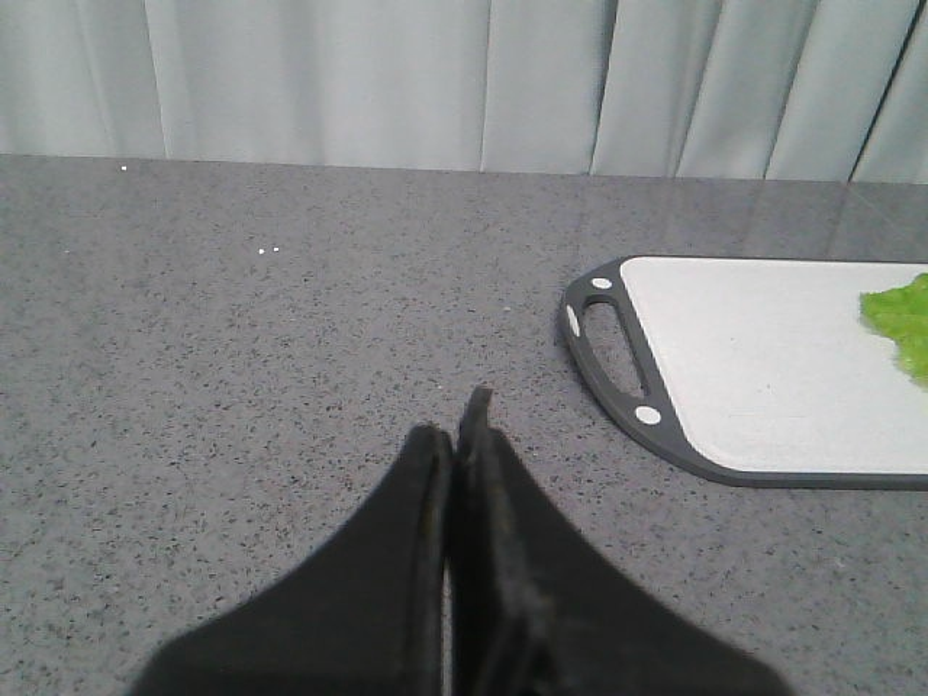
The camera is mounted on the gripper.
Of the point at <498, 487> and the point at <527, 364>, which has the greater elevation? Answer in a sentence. The point at <498, 487> is higher.
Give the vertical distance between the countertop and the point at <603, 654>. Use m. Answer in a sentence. Its height is 0.234 metres.
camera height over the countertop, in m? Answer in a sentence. The camera is at 0.288 metres.
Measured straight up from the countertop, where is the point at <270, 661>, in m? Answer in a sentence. It's 0.235 metres up.
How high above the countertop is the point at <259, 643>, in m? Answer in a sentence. Its height is 0.233 metres.
